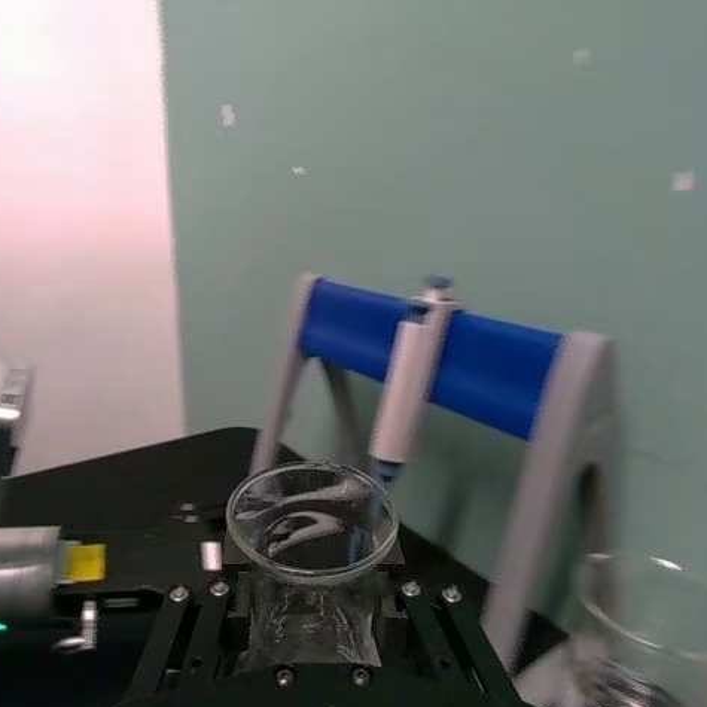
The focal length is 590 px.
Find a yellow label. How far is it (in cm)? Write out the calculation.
Position in the image: (87, 558)
Endpoints: (67, 562), (104, 562)
Size in the image = 104 − 67 = 37 px
Actual size ≈ 2.2 cm
Depth = focal length × actual size / size in the image = 590 × 2.2 / 37 = 35.1 cm
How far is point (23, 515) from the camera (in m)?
0.647
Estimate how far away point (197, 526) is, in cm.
38.8
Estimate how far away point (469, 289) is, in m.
0.515
